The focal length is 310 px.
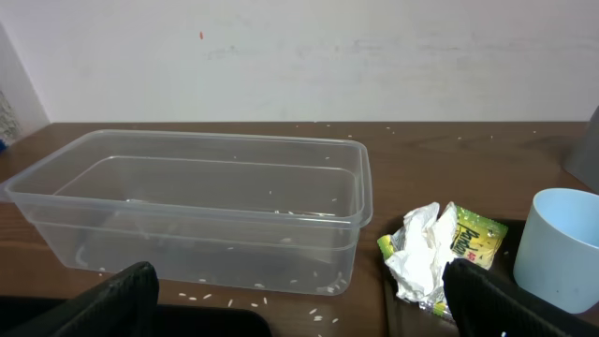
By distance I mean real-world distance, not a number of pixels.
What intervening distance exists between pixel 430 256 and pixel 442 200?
0.165 metres

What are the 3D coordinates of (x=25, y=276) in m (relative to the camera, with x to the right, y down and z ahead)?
(-0.273, 0.107, 0.297)

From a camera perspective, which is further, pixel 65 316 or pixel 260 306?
pixel 260 306

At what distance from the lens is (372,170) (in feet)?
1.503

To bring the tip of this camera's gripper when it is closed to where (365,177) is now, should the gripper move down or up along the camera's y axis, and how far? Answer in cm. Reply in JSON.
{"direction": "up", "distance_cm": 2.6}

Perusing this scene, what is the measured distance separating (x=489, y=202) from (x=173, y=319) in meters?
0.382

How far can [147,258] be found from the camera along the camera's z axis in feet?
0.906

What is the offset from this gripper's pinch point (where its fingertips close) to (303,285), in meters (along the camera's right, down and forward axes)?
(0.003, 0.071, 0.175)

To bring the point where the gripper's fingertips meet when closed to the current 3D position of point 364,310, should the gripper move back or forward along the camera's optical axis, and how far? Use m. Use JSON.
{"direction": "forward", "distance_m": 0.166}

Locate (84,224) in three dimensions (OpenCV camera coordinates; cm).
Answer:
(-18.5, 4.7, 25.6)

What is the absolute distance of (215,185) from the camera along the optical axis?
1.217 ft

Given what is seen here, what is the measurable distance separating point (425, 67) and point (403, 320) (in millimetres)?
457

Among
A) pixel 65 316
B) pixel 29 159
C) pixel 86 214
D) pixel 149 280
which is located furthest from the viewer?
pixel 29 159

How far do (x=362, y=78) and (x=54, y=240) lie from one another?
1.668 ft

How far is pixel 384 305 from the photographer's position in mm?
266

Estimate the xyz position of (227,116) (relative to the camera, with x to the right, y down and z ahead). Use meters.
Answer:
(-0.151, -0.107, 0.622)

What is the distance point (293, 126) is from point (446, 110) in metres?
0.304

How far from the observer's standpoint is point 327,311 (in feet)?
0.862

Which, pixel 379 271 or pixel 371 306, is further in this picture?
pixel 379 271

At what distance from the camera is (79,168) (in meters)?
0.331

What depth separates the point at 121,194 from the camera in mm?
384

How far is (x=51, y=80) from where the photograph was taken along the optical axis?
0.599 m

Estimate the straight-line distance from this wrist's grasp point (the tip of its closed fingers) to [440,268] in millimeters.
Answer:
204

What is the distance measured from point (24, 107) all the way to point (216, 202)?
511mm

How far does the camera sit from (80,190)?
331 millimetres

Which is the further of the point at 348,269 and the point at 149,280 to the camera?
the point at 348,269

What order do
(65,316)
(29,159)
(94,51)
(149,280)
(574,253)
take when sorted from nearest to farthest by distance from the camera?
1. (65,316)
2. (149,280)
3. (574,253)
4. (29,159)
5. (94,51)
